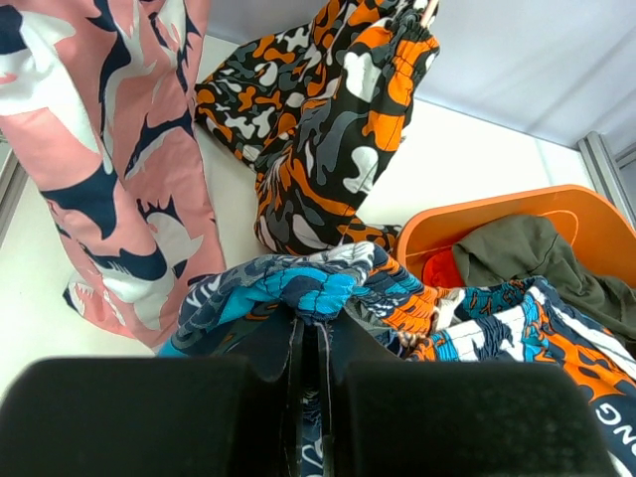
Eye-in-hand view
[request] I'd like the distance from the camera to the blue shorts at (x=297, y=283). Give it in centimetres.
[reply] About 10.7cm from the camera.
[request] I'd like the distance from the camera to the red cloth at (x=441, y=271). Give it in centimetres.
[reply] About 50.0cm from the camera.
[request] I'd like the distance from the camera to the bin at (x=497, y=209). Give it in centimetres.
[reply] About 46.1cm from the camera.
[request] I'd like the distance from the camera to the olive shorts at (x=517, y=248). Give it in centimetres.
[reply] About 46.2cm from the camera.
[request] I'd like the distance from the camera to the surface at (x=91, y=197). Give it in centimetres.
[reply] About 18.6cm from the camera.
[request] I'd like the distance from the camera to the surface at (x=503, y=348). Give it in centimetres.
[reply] About 24.9cm from the camera.
